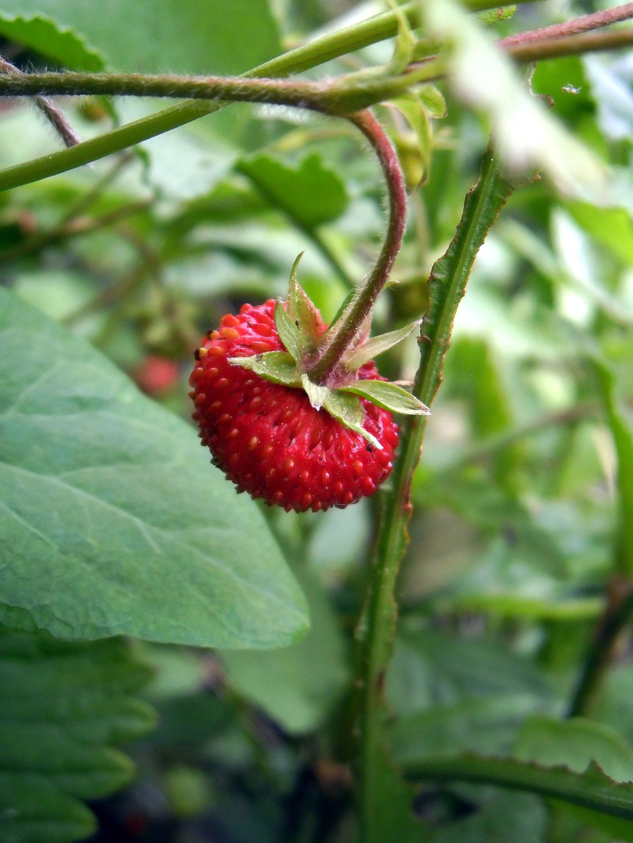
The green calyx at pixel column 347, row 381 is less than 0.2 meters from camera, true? Yes.
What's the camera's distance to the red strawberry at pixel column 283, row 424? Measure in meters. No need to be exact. Depth: 0.08 meters.
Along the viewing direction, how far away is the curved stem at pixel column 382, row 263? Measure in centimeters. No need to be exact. Approximately 7 centimeters.
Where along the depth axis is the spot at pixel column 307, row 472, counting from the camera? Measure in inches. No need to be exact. Estimated at 3 inches.
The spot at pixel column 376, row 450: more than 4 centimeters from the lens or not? Yes.
